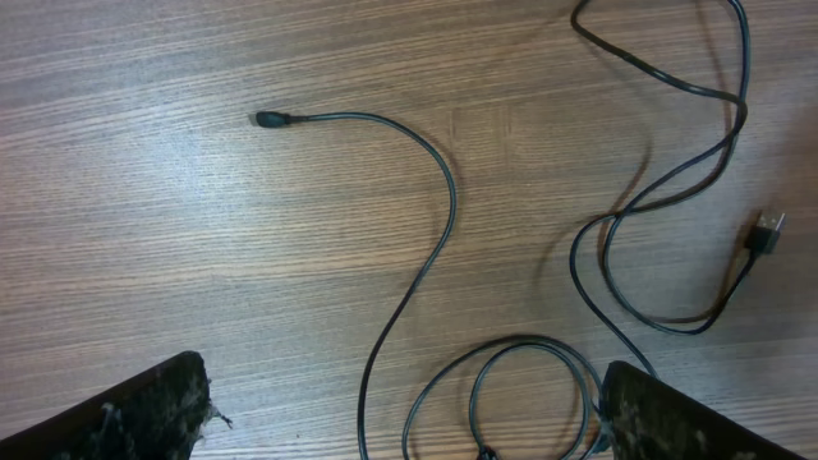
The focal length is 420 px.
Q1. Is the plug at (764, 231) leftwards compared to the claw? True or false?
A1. false

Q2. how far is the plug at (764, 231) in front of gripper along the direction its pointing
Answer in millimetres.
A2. Still 180 millimetres.

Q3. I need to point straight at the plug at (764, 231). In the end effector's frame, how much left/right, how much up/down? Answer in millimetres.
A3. Move the gripper 240 millimetres to the right and 51 millimetres down.

